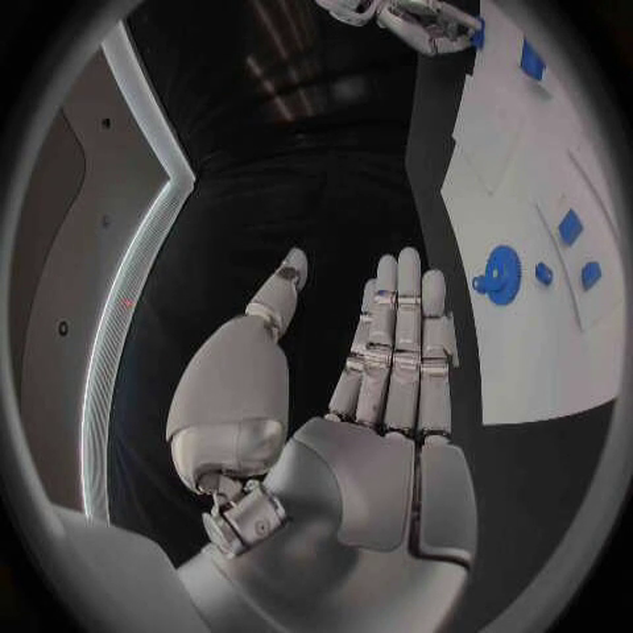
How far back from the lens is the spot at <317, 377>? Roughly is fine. approx. 0.62 metres
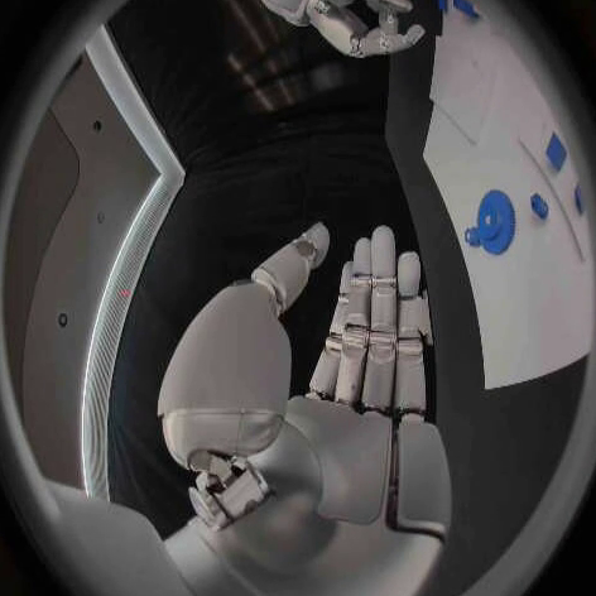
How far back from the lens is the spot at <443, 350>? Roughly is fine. approx. 0.26 metres
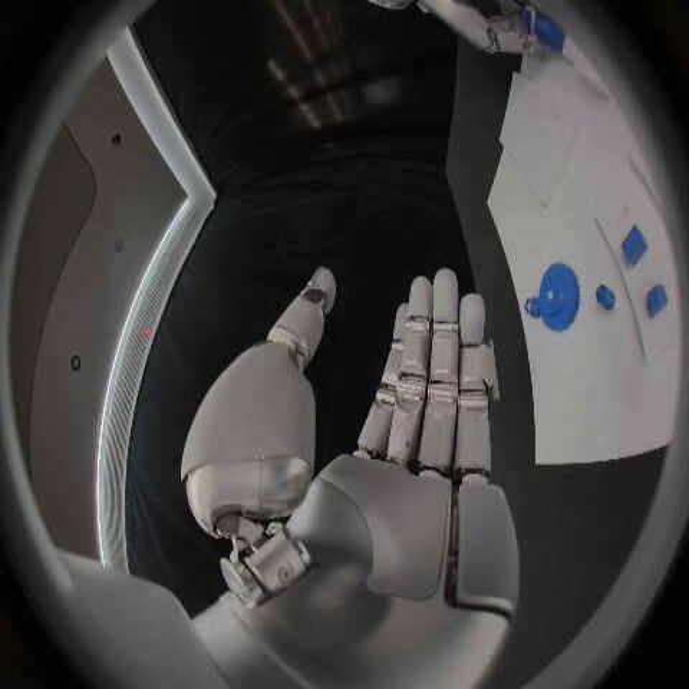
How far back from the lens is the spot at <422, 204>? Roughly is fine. approx. 0.78 metres
